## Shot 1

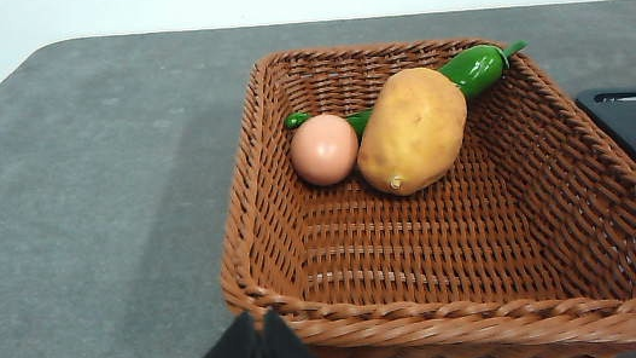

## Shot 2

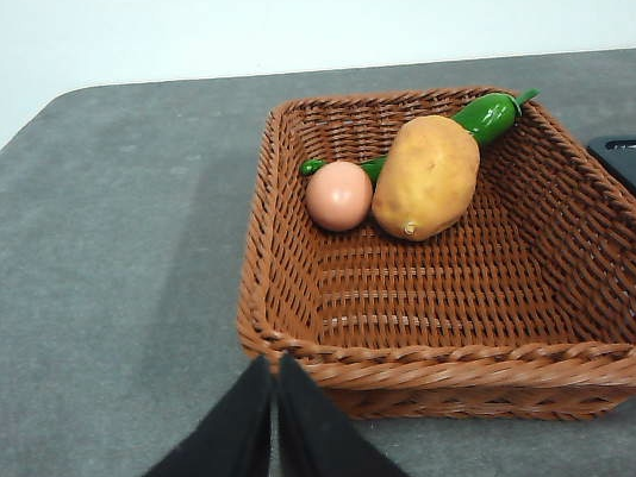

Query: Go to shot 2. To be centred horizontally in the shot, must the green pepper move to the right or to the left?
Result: left
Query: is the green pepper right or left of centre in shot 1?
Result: right
